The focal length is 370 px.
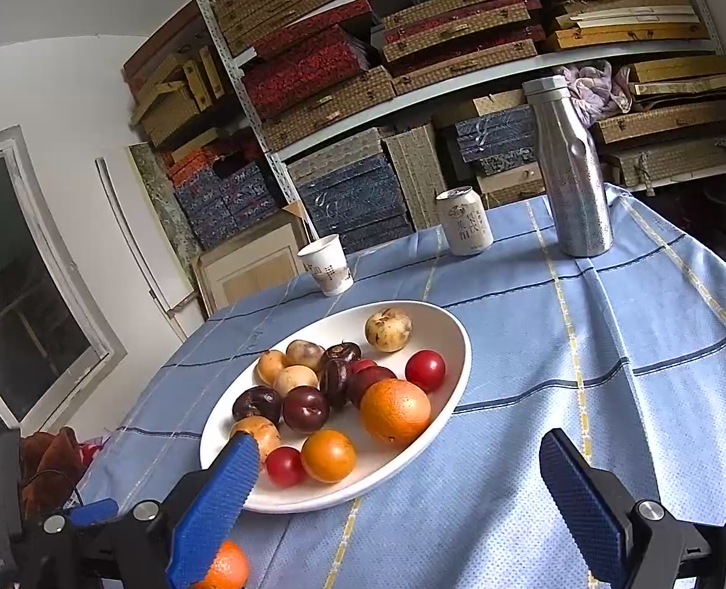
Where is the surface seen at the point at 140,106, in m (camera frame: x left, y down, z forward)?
(1.108, -0.944, 1.414)

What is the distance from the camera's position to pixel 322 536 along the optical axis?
0.678ft

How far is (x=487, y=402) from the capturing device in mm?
254

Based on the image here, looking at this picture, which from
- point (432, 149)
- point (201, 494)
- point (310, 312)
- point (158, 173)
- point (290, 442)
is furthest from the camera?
point (158, 173)

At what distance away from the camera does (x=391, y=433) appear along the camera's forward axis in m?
0.224

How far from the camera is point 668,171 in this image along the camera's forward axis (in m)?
0.929

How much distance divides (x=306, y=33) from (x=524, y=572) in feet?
4.626

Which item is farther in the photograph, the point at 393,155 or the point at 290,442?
the point at 393,155

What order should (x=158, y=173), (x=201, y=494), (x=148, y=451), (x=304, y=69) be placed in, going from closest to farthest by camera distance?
(x=201, y=494) → (x=148, y=451) → (x=304, y=69) → (x=158, y=173)

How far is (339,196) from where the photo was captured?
4.765ft

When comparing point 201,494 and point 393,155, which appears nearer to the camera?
point 201,494

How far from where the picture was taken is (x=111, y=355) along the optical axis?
129.5cm

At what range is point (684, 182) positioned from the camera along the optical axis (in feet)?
3.176

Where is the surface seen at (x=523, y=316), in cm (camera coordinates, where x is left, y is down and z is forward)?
(-15.1, 1.9, 32.9)

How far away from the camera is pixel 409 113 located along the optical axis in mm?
1429

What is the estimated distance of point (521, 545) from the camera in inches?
5.67

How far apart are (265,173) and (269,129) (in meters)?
0.234

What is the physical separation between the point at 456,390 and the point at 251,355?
1.234 feet

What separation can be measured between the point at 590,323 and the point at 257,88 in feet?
4.478

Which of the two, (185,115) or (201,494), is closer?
(201,494)

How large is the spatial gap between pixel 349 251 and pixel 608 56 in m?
1.303

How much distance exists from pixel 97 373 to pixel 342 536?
57.59 inches

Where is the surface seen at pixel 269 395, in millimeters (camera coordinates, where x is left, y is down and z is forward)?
(85, 88, 317)
